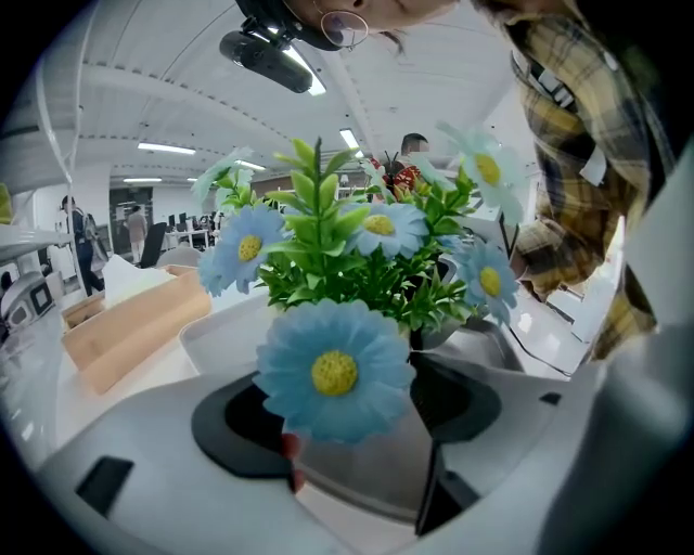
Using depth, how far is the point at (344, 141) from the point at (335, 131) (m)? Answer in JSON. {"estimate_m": 0.25}
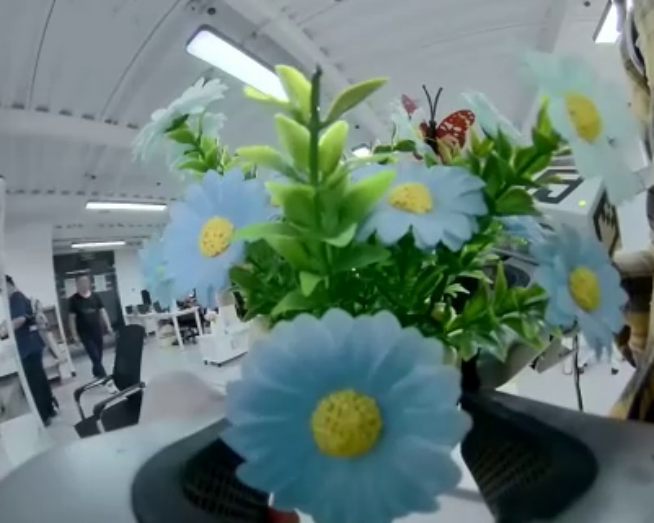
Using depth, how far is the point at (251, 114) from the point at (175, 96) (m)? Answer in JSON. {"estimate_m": 0.88}
